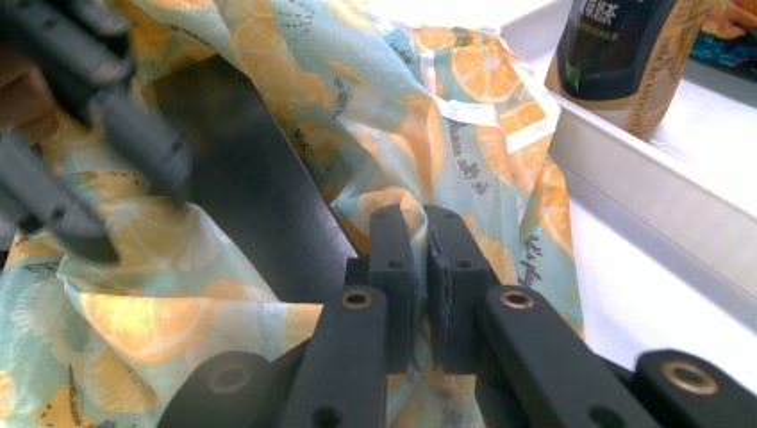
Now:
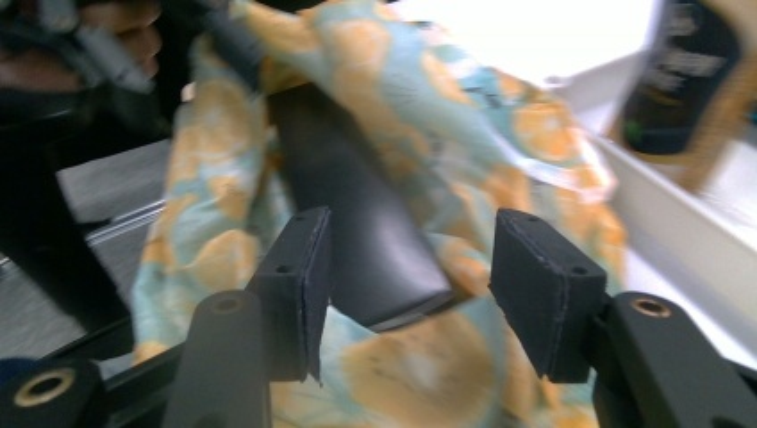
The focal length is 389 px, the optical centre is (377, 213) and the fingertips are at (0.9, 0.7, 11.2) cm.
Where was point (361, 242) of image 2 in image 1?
[277, 233]
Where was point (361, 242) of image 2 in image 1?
[277, 233]
